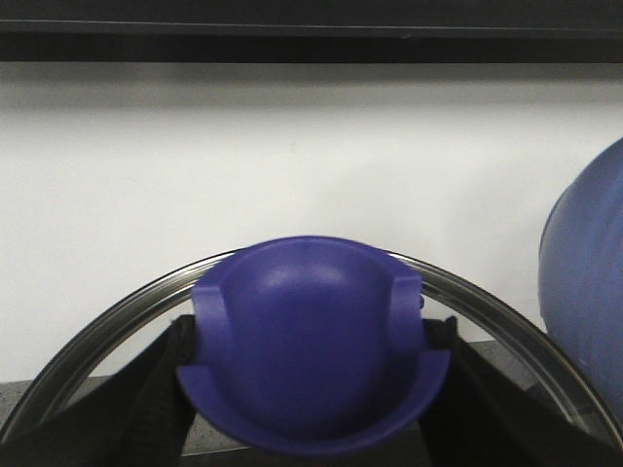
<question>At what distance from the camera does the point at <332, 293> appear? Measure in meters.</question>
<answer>Close to 0.125 m.</answer>
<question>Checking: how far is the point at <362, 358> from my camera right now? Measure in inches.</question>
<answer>Maybe 4.5 in.</answer>
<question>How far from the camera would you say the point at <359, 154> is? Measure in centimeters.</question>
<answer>I'd say 40.9 cm.</answer>
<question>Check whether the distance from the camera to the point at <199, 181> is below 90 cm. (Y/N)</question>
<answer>Y.</answer>
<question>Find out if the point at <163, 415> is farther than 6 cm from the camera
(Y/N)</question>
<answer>Y.</answer>
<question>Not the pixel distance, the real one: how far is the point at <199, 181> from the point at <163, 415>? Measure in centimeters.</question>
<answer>Close to 31.6 cm.</answer>
